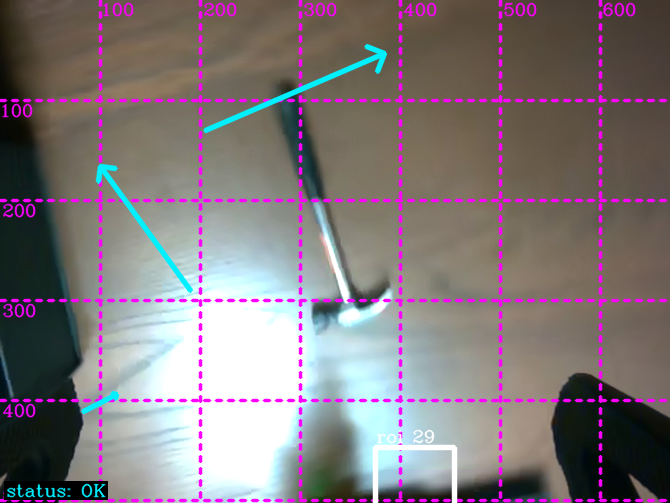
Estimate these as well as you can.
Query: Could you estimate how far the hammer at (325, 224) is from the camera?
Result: 34.3 cm
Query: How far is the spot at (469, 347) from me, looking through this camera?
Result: 37.8 cm
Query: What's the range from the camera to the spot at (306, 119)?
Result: 32.6 cm
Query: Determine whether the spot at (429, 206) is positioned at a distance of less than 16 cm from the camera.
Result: no
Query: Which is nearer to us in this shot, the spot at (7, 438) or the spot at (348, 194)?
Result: the spot at (7, 438)
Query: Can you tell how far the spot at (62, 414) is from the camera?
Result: 8.4 cm
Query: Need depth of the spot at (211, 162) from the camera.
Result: 32.9 cm
